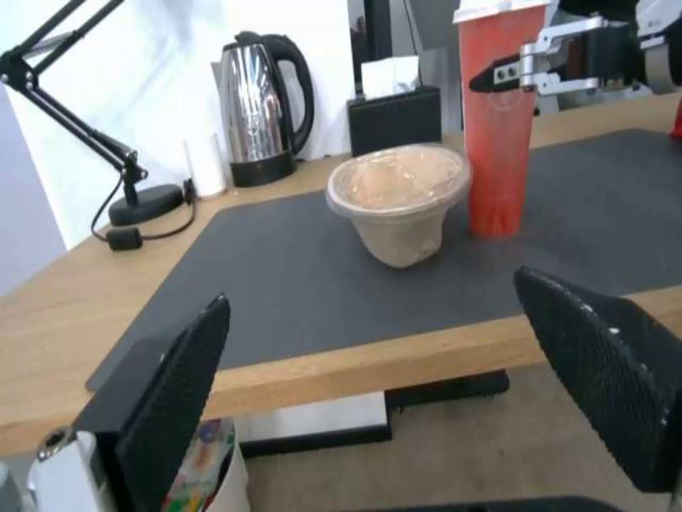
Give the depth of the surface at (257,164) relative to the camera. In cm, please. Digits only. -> 75.0
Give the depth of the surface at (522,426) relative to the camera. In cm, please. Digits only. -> 118.5
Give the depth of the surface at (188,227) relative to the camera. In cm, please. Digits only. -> 61.5
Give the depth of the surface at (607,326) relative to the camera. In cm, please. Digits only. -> 8.3
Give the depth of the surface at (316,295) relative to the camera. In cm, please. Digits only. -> 34.9
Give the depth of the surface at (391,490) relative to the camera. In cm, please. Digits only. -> 106.5
